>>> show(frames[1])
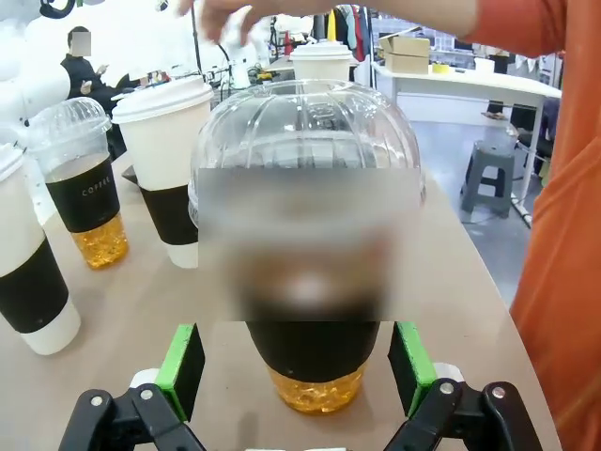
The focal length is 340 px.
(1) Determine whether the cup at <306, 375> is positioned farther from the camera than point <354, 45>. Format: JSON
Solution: {"result": false}
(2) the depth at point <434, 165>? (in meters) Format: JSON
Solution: {"result_m": 2.69}
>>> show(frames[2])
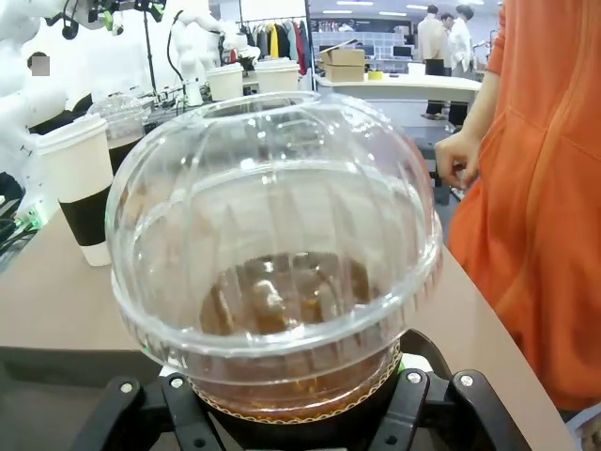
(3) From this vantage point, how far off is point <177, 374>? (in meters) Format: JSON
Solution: {"result_m": 0.10}
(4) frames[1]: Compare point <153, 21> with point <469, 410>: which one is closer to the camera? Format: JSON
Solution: {"result": "point <469, 410>"}
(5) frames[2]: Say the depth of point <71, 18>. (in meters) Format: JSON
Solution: {"result_m": 0.43}
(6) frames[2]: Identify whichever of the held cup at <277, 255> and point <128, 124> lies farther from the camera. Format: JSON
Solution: {"result": "point <128, 124>"}
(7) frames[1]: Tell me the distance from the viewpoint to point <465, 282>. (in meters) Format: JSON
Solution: {"result_m": 0.28}
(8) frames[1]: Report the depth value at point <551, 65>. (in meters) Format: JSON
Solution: {"result_m": 3.34}
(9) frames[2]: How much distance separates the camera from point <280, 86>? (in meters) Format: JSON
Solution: {"result_m": 0.62}
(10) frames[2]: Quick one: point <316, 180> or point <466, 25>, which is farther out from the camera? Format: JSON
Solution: {"result": "point <466, 25>"}
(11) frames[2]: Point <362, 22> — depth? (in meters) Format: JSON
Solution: {"result_m": 4.57}
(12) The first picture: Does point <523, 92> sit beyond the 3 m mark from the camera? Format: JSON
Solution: {"result": false}
